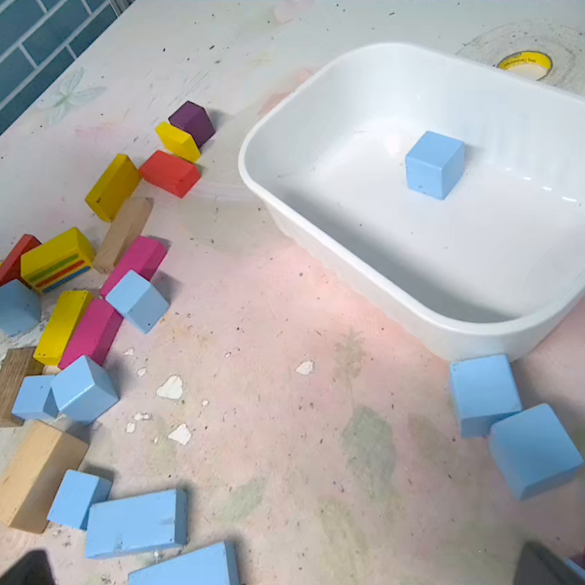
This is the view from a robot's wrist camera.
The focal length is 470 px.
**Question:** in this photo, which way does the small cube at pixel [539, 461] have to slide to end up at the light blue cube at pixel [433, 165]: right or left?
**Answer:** left

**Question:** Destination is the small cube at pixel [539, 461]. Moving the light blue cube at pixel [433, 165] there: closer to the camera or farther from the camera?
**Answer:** closer

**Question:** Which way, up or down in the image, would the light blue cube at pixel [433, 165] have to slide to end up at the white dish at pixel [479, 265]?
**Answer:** down

